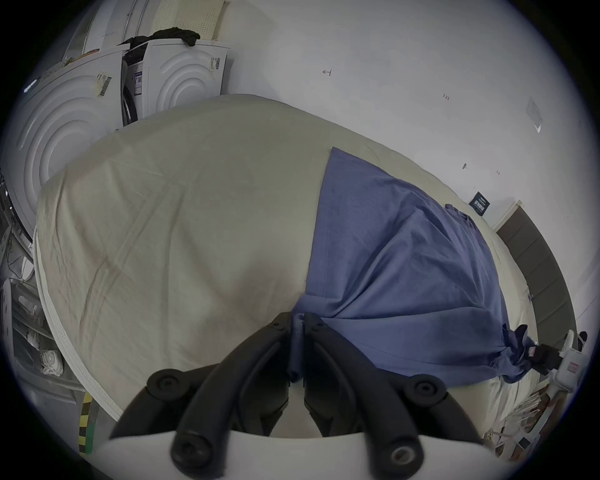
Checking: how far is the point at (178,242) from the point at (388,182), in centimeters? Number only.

40.9

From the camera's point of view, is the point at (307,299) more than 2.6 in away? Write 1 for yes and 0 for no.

1

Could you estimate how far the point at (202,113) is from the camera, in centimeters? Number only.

41.8

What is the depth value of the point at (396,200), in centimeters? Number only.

31.6

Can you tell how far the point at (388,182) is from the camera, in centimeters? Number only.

36.0

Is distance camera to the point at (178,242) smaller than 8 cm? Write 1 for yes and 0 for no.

0

